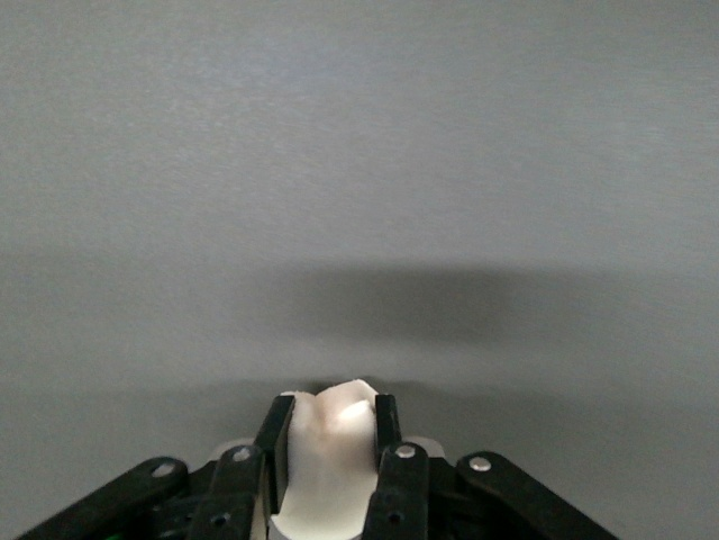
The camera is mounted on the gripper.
What distance is the spot at (513, 485) from the camera at in cm? Answer in JSON. -> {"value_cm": 10.2}
Which is farther from the spot the photo was taken from, the point at (327, 466) or the spot at (385, 180)? Answer in JSON. -> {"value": "spot at (385, 180)"}
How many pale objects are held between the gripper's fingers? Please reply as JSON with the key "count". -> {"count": 1}
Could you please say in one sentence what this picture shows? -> A black robotic gripper is holding a pale, cream-coloured object in front of a plain grey surface.
i need the depth for the spot at (500, 172)
Answer in cm. Answer in JSON. -> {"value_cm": 17.1}
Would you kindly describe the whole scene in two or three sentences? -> A plain grey surface fills most of the view, with a soft dark shadow stretching across it. At the bottom, two black gripper fingers with silver screws hold a smooth, whitish object with an uneven top.
Distance of the spot at (501, 149) from the lens in cm? Answer in JSON. -> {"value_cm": 17.0}
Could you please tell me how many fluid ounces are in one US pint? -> There are 16 US fluid ounces in one US pint.
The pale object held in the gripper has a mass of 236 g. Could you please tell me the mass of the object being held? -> 236 g
